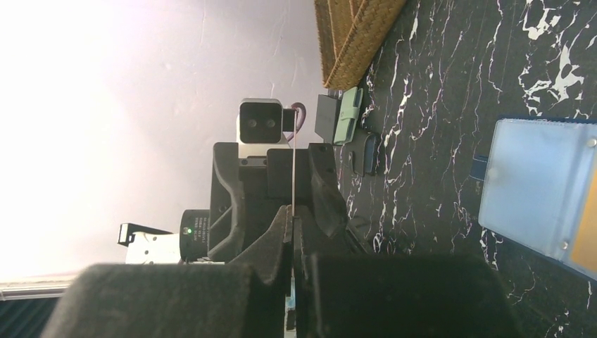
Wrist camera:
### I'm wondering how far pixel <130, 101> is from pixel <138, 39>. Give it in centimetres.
15.0 cm

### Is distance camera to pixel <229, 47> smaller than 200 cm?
Yes

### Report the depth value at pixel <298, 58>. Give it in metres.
0.808 m

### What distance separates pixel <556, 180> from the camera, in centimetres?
21.0 cm

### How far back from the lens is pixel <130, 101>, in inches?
30.0 in

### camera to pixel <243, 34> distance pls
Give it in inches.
30.4 in

